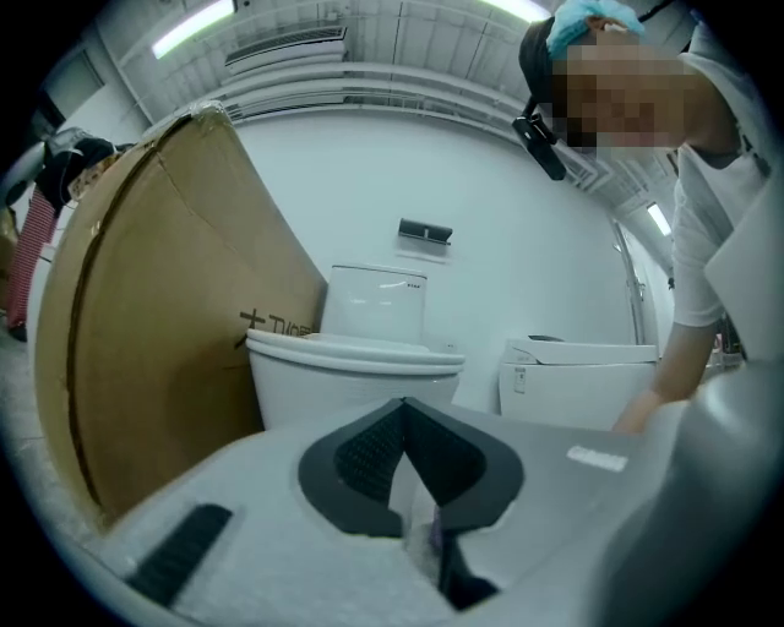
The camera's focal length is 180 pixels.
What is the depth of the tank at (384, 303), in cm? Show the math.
Real size ~ 35.5 cm
Endpoints: (326, 297), (424, 308)
Size in pixels = sqrt((424 - 326)**2 + (308 - 297)**2) = 99 px
Distance = focal length * real size / size in pixels = 180 * 35.5 / 99 = 64.5 cm
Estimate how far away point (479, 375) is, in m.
0.90
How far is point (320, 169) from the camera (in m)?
1.08
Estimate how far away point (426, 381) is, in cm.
19.0
